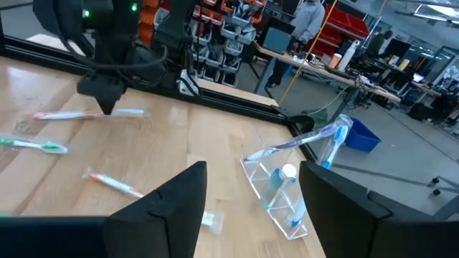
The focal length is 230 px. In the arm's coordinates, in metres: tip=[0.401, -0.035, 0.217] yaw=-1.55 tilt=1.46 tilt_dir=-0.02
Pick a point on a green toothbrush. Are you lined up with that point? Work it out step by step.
Green toothbrush: pixel (51, 147)
Where the gripper would land, going straight down: below the picture
Offset right in the picture ≈ -0.218 m
Offset up in the picture ≈ 0.192 m
Picture right, in the arm's axes = (cos(yaw), sin(yaw)) = (cos(-1.55), sin(-1.55)) = (0.021, -1.000)
Picture up, in the arm's axes = (-sin(yaw), cos(yaw)) = (1.000, 0.021)
Move = offset right × picture right + offset up × picture up = -0.218 × (0.021, -1.000) + 0.192 × (1.000, 0.021) = (0.187, 0.222) m
Goal = tip + move = (0.401, -0.035) + (0.187, 0.222) = (0.588, 0.187) m
Distance to move = √(0.187² + 0.222²) = 0.290 m
Lined up (within 0.02 m)? 0.290 ≥ 0.02, so no
